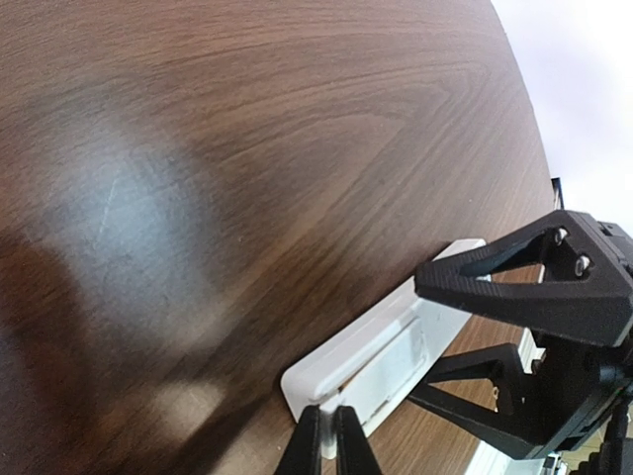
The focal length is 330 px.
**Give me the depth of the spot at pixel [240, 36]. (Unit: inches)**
about 4.1 in

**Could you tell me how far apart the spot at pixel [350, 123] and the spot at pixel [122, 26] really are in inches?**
about 4.0 in

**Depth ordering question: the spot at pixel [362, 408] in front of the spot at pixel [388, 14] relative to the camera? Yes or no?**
yes

